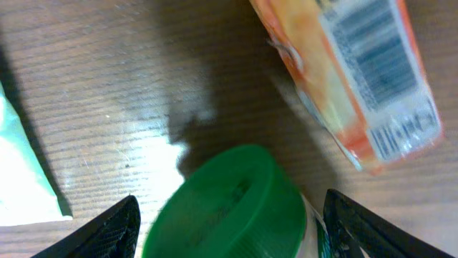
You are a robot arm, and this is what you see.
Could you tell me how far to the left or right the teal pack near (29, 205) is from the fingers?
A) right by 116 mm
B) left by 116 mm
B
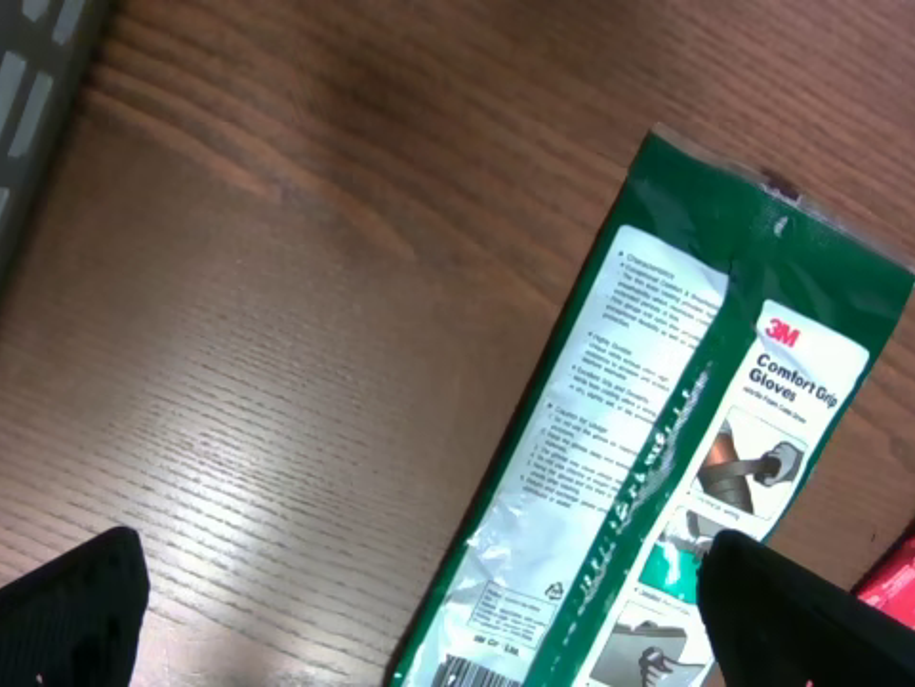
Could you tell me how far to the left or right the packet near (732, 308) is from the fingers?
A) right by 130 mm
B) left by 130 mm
A
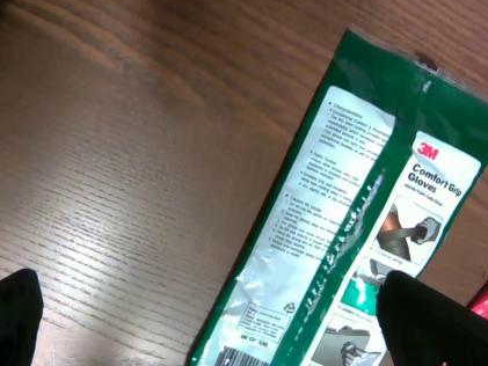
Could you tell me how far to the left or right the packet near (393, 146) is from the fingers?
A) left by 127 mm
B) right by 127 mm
B
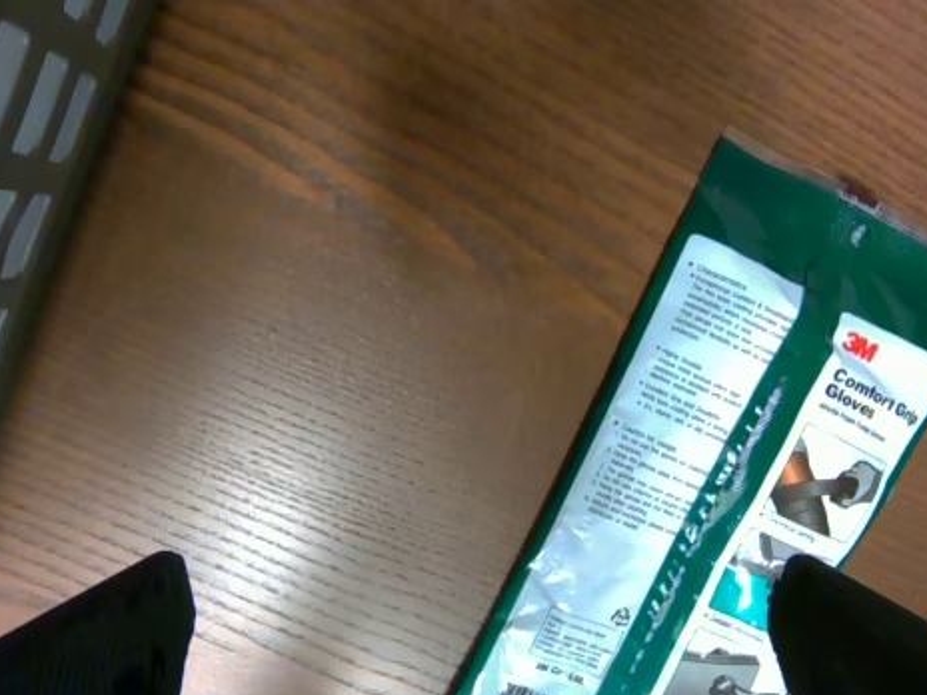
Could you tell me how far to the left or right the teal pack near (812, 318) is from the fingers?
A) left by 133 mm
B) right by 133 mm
B
